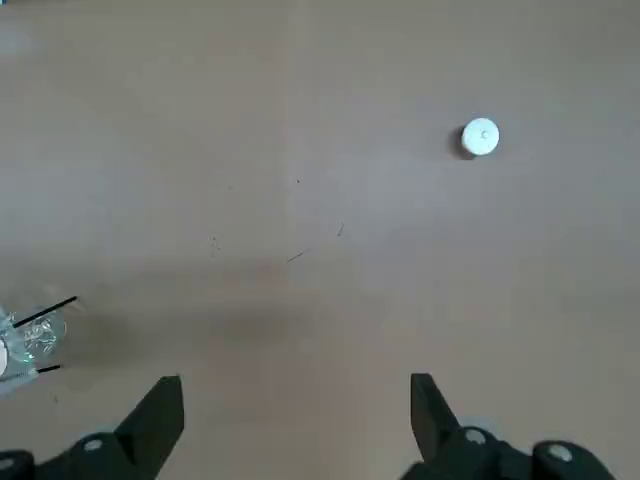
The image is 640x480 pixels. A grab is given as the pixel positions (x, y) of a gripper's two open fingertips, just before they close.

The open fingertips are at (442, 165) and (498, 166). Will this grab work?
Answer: No

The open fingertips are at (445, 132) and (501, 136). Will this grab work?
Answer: Yes

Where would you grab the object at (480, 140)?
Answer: [[462, 119], [483, 162]]

